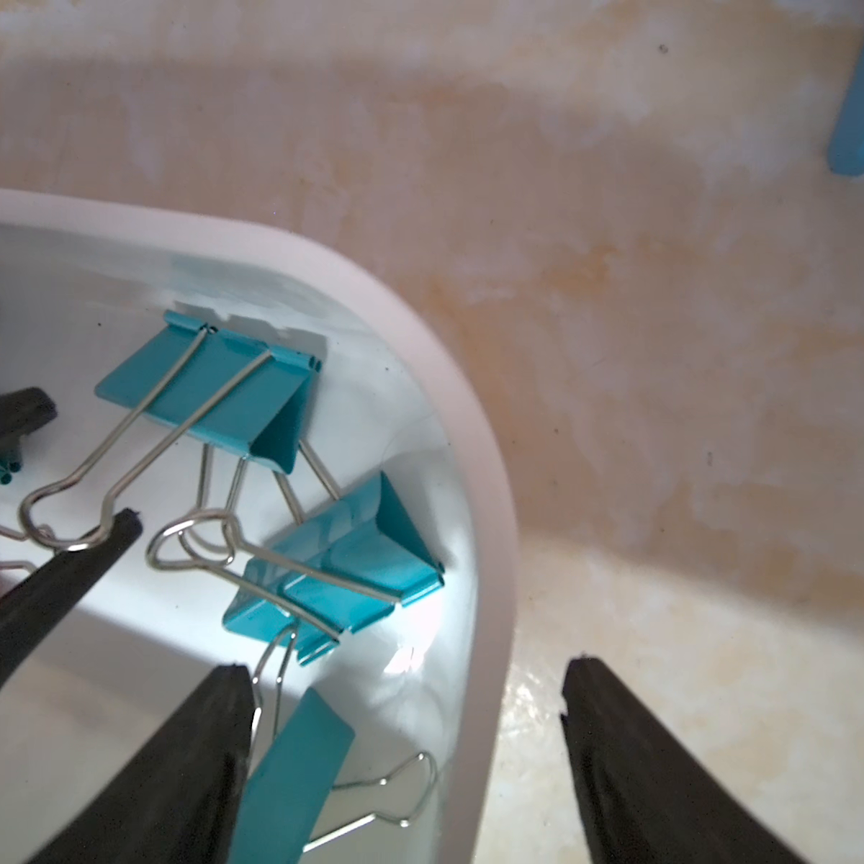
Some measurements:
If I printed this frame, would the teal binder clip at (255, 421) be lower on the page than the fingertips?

No.

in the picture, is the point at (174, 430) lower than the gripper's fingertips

No.

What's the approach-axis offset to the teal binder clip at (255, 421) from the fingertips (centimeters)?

The forward distance from the fingertips along the gripper's pointing direction to the teal binder clip at (255, 421) is 6.1 cm.

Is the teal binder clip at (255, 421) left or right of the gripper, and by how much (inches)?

Centering the tool tip on the teal binder clip at (255, 421) calls for a sideways translation of 1.6 in to the left.

